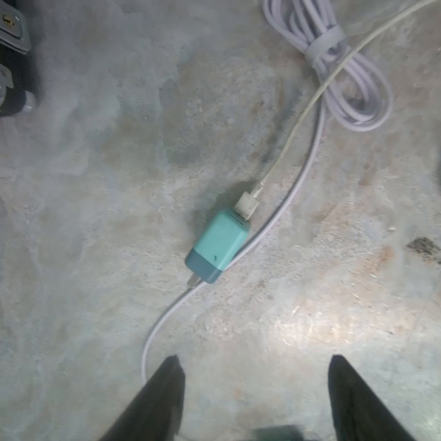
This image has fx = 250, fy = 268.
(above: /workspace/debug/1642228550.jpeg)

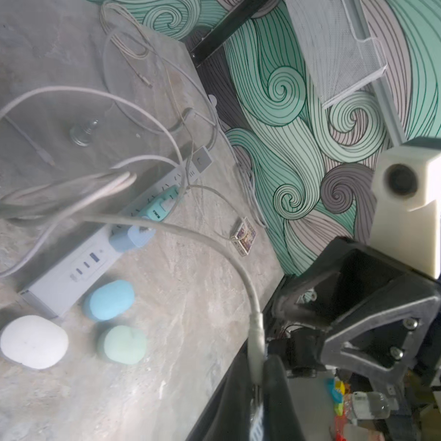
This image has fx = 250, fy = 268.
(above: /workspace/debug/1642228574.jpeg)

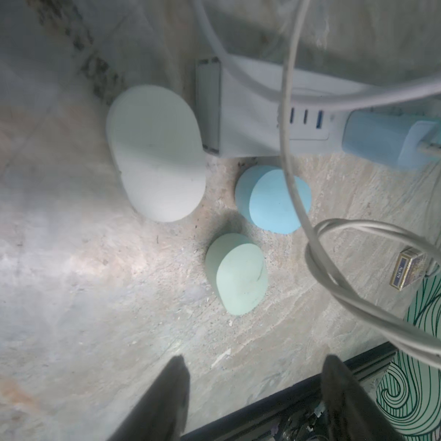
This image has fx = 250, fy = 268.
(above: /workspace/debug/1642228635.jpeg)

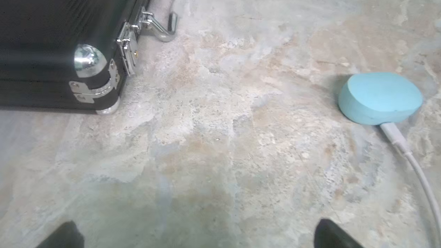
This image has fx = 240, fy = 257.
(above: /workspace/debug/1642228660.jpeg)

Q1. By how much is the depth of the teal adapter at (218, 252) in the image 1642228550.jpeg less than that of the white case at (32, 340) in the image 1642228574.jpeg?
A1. 75 mm.

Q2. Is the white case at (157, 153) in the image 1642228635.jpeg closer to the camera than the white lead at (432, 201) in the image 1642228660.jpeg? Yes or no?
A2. Yes.

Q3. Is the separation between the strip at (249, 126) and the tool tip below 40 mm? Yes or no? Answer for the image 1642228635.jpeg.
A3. No.

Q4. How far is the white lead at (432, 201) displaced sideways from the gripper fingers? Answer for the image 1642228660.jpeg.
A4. 161 mm to the right.

